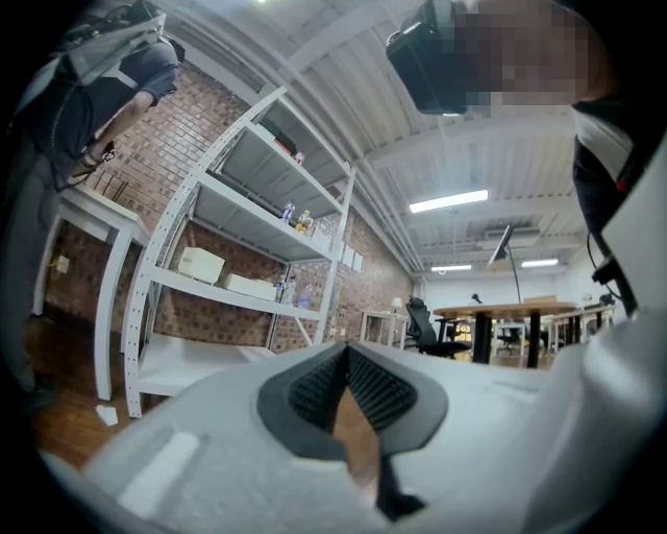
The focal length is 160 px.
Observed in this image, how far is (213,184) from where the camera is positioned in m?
0.507

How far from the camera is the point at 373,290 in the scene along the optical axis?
2.869m

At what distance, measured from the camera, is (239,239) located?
3.631 feet

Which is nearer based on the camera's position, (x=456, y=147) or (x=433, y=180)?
(x=456, y=147)

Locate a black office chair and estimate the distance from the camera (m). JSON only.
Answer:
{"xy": [423, 325], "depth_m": 1.674}

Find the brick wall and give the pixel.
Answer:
[176, 137]

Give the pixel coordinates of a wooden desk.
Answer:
(510, 310)

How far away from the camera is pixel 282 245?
1093 millimetres

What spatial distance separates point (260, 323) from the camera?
4.044ft

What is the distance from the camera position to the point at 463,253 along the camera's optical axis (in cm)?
349.9

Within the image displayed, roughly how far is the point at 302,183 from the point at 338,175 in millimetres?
500

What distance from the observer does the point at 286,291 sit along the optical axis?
3.453ft

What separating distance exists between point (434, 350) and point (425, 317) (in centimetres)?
52.3

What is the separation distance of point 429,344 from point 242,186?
7.701 ft

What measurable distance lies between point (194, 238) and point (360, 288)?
2.209 m

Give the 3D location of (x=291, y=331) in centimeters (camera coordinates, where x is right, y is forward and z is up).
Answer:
(-44.6, 148.0, -66.0)

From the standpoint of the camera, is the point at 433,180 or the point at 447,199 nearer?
the point at 447,199

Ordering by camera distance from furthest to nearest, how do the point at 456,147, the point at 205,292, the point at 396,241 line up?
1. the point at 396,241
2. the point at 456,147
3. the point at 205,292

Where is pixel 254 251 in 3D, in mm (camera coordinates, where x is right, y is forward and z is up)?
(-689, 1251, 116)

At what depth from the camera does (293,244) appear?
101.7 centimetres
